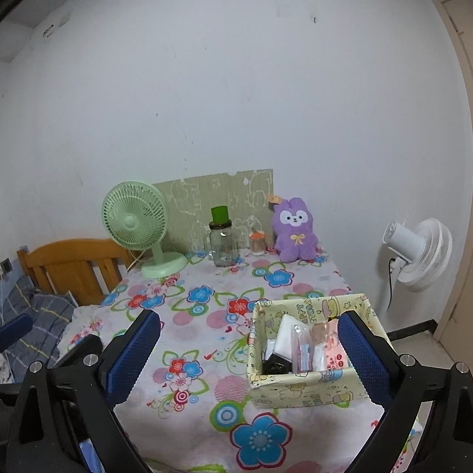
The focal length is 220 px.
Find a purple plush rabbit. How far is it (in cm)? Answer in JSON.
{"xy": [291, 219], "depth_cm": 70.2}
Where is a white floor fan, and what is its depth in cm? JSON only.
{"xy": [423, 250], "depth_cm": 61.4}
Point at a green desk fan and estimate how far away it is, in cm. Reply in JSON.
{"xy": [134, 207], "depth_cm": 55.0}
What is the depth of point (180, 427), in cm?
24.3
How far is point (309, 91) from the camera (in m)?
0.611
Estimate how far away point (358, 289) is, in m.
0.914
